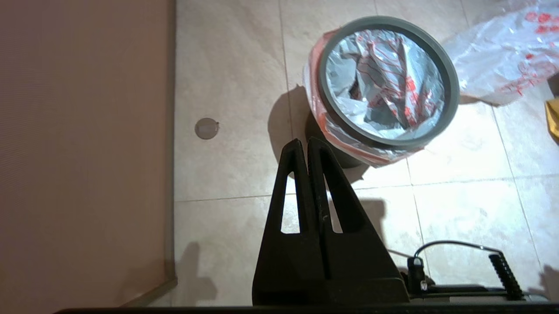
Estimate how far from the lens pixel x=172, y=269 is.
63 cm
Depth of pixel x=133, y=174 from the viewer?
46 cm
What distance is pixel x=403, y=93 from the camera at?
57 cm
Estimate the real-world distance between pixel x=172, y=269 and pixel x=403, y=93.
62 cm
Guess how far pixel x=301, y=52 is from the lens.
82 cm
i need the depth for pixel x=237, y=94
77 cm
